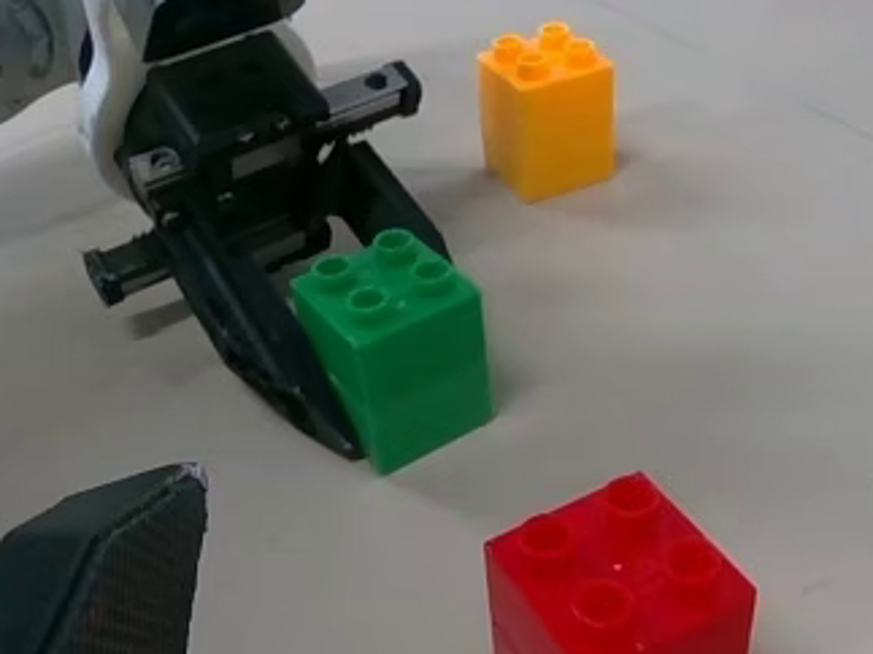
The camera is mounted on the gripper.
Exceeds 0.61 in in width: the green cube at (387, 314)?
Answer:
yes
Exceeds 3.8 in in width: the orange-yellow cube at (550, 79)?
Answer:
no
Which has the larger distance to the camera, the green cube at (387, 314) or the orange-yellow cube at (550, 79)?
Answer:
The orange-yellow cube is further away.
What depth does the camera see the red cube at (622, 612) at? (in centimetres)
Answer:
16 cm.
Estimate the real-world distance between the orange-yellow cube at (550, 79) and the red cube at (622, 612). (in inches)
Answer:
About 7 in apart.
